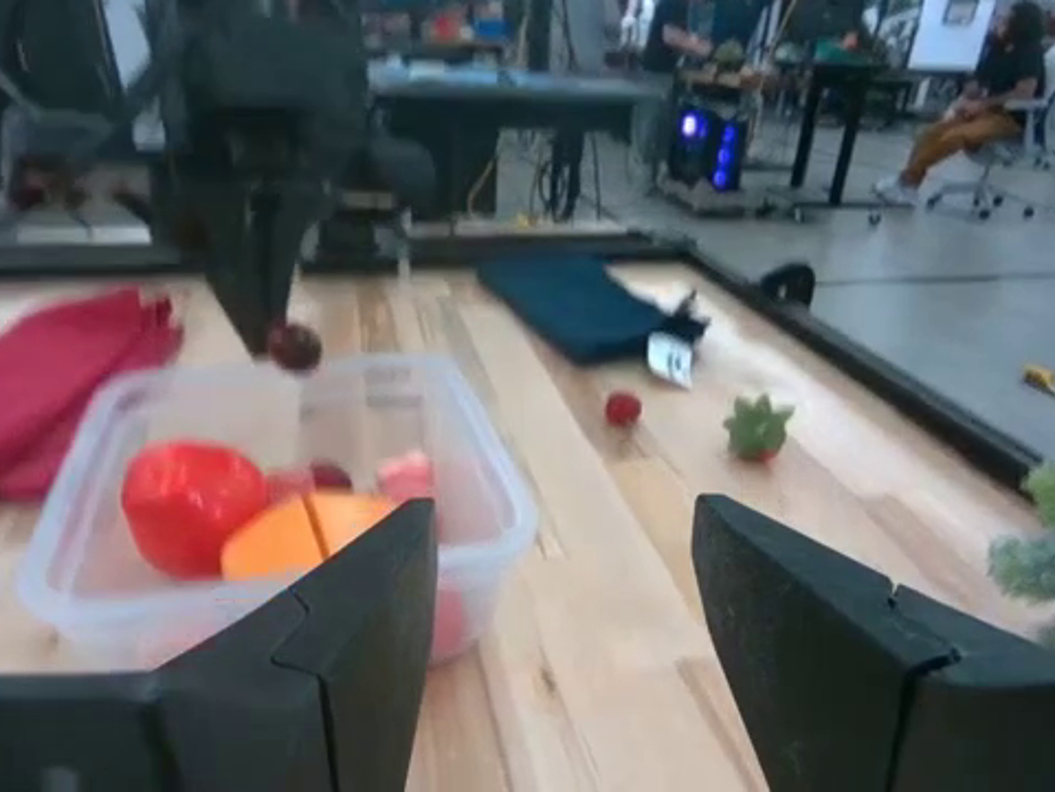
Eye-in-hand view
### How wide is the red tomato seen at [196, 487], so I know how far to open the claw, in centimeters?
5.1

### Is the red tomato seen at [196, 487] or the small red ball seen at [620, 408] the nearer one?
red tomato

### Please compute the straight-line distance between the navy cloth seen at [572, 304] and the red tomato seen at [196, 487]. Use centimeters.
38.7

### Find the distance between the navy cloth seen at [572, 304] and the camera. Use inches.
24.0

